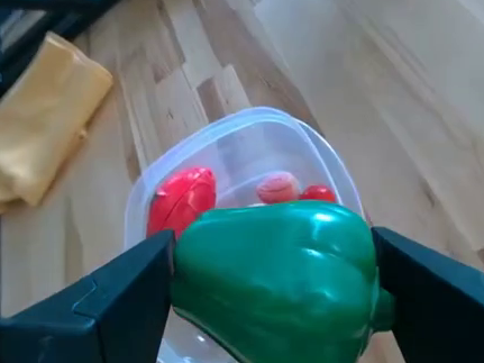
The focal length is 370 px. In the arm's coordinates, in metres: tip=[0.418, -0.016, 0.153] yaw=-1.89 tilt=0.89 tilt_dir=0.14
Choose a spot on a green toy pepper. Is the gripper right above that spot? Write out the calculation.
Green toy pepper: pixel (276, 272)
Going straight down, the gripper lands at: (274, 245)
Offset right in the picture: about 0.009 m
Offset up in the picture: about -0.012 m
Picture right, in the arm's axes = (cos(yaw), sin(yaw)) = (cos(-1.89), sin(-1.89)) = (-0.314, -0.949)
Picture up, in the arm's axes = (-sin(yaw), cos(yaw)) = (0.949, -0.314)
Move = offset right * picture right + offset up * picture up = 0.009 * (-0.314, -0.949) + (-0.012) * (0.949, -0.314) = (-0.014, -0.005) m
Goal = tip + move = (0.418, -0.016) + (-0.014, -0.005) = (0.404, -0.021) m
Length of the move = sqrt((-0.014)^2 + (-0.005)^2) = 0.015 m
Lined up (within 0.02 m)? 0.015 < 0.02, so yes
